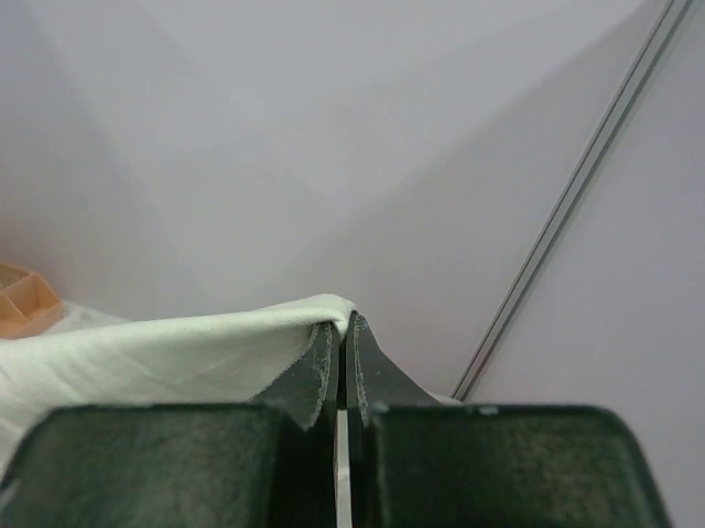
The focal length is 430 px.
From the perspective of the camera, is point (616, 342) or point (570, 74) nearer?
point (616, 342)

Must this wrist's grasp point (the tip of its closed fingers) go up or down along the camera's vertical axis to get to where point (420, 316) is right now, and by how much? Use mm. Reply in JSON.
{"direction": "down", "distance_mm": 83}

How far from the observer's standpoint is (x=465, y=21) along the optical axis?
2.042 feet

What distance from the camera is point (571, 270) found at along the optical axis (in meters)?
0.673

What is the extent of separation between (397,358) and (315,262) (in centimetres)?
27.8

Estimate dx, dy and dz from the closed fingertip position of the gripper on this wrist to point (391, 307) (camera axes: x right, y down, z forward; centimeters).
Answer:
(8.5, 6.5, 72.2)

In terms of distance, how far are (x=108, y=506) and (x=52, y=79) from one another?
936mm

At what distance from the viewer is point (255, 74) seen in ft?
2.290

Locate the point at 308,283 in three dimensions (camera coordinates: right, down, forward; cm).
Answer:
(-8.3, 3.7, 86.8)

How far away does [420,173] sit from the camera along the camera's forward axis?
0.740 metres

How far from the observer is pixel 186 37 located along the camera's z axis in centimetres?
68.5

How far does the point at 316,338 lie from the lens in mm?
119

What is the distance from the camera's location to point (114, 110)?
0.753m

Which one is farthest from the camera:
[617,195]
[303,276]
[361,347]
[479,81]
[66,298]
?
[66,298]

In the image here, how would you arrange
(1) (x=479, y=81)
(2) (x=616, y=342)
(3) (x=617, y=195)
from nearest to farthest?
(2) (x=616, y=342) → (3) (x=617, y=195) → (1) (x=479, y=81)

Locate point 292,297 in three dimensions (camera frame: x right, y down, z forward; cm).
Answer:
(-11.9, 6.7, 88.8)

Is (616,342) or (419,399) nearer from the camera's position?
(419,399)

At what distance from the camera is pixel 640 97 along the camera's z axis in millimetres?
598

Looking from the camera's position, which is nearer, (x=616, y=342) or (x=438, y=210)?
(x=616, y=342)

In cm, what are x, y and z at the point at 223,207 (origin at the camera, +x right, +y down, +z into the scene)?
(-24.1, -10.9, 81.4)

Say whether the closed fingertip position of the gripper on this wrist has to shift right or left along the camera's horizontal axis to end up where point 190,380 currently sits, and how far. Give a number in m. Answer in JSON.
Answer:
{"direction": "left", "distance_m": 0.055}

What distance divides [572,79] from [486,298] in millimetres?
402

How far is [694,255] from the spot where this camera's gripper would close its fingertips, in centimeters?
46.9

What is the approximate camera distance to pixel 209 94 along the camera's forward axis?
2.368 feet

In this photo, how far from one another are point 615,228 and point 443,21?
1.264ft

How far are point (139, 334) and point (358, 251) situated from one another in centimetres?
68.5

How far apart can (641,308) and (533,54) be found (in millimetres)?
392
